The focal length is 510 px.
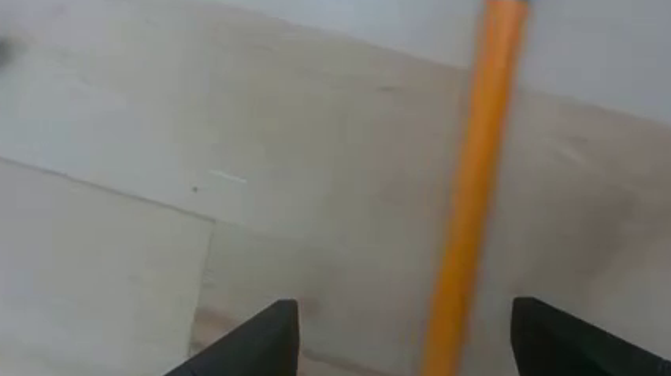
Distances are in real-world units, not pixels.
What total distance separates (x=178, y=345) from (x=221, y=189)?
38mm

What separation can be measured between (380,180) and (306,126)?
1.9 cm

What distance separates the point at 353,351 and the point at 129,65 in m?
0.077

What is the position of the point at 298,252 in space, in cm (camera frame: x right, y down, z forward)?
(-0.8, 1.4, 10.9)

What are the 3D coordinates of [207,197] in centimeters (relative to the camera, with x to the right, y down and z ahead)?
(-2.7, 0.2, 11.1)

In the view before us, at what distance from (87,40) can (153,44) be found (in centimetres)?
1.5

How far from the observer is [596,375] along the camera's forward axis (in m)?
0.071

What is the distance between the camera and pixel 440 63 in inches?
3.91

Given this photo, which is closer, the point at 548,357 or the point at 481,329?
the point at 548,357

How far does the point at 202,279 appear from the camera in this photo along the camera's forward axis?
113 millimetres

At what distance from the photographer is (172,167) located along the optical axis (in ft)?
0.364

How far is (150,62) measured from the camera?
0.357 ft

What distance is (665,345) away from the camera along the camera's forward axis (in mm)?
99

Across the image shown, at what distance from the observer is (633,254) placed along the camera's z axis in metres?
0.098

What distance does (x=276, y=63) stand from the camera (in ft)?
0.343

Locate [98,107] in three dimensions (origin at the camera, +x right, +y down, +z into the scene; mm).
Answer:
(-50, -17, 112)

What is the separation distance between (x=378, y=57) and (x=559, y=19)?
3.4cm

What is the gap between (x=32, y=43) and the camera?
0.112 metres

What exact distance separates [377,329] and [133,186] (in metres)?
0.061

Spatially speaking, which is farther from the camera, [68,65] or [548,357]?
[68,65]
